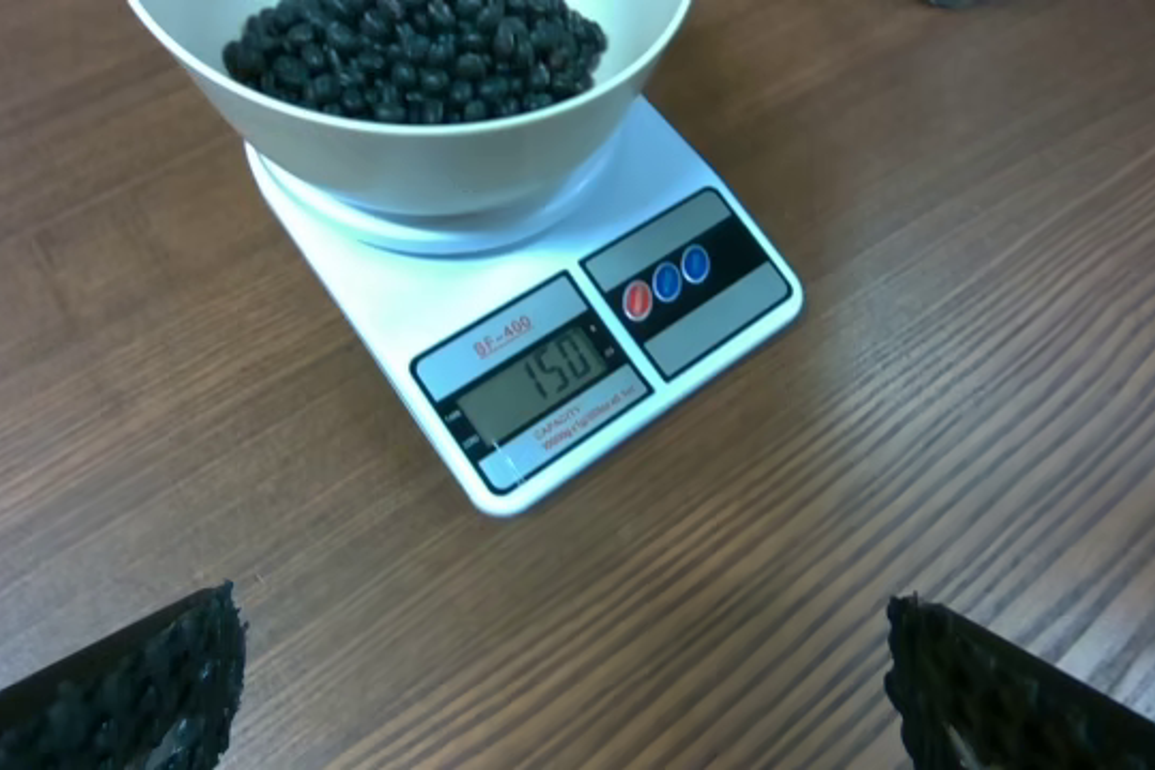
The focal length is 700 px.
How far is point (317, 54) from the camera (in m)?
0.232
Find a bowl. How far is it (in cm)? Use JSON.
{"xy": [473, 167], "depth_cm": 18.8}
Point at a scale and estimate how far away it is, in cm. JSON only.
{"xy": [548, 313], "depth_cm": 24.8}
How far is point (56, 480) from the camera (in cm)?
22.9
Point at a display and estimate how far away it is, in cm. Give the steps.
Position in the image: (548, 375)
Edges: (472, 423), (593, 347)
Size in the image = √((593 - 472)² + (423 - 347)²) = 143 px
Actual size ≈ 5.1 cm
Depth = focal length · actual size / size in the image = 700 · 5.1 / 143 = 25.0 cm
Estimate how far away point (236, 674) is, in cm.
9.5
